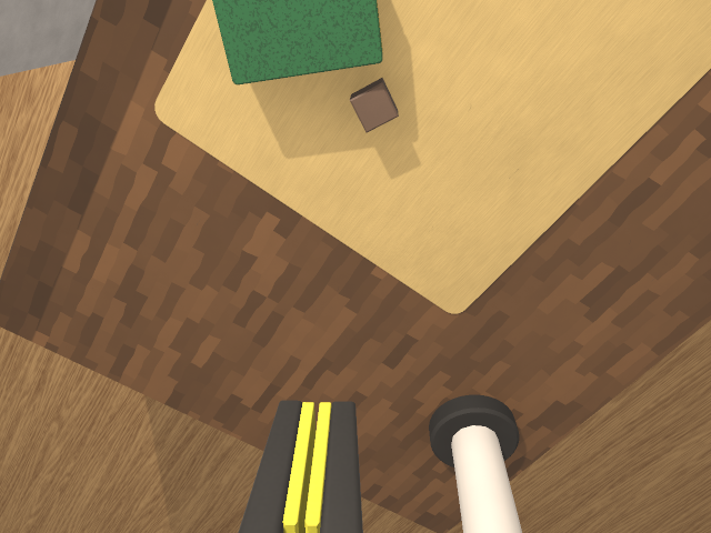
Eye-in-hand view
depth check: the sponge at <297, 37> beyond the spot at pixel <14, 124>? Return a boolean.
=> False
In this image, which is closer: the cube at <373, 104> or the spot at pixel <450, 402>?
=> The cube at <373, 104> sits closer.
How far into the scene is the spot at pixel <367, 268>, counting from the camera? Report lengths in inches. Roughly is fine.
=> Somewhere near 18 in.
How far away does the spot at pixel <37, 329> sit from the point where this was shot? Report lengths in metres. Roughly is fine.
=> That's 0.50 m.
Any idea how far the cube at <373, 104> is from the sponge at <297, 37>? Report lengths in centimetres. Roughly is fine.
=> 7 cm
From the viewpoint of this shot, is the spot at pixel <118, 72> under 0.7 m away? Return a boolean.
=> True
